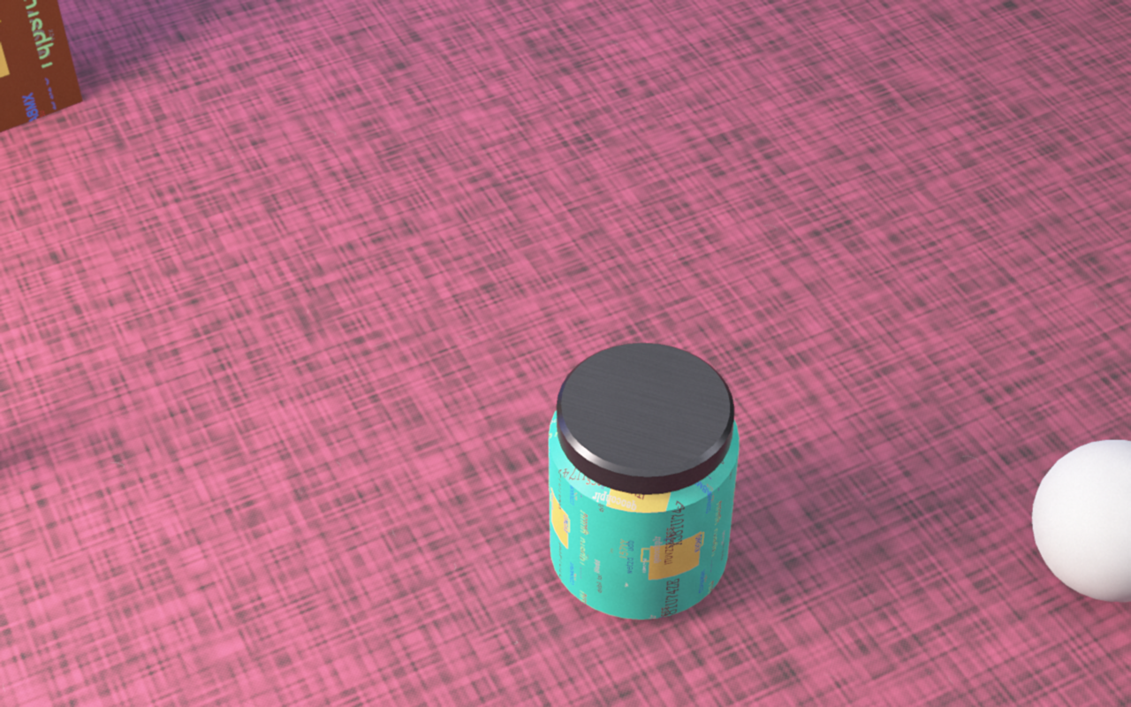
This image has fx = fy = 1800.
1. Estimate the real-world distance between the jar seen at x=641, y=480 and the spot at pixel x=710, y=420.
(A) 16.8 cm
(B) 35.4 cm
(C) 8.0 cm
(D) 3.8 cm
(D)
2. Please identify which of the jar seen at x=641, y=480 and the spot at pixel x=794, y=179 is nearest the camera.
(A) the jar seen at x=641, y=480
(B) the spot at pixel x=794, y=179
(A)
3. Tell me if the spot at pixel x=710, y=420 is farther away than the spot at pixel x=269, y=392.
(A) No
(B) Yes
(A)
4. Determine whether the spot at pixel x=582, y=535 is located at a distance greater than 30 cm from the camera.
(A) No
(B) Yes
(B)
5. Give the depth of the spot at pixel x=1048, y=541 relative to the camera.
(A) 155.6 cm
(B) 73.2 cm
(B)
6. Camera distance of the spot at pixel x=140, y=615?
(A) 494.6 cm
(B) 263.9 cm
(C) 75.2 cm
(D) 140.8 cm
(C)
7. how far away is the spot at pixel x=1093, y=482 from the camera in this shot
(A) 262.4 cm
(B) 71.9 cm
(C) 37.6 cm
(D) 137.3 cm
(B)
